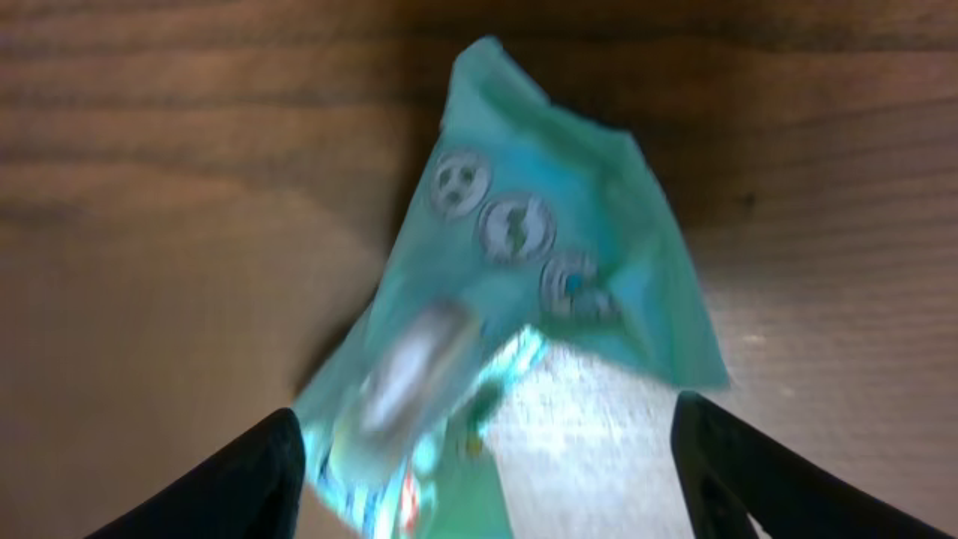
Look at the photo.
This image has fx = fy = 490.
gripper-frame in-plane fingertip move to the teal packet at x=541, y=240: Right 1.2 centimeters / up 4.0 centimeters.
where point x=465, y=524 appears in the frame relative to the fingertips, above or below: Below.
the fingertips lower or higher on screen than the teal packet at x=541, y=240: Lower.
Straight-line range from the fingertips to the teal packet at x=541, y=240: 4.3 centimeters.
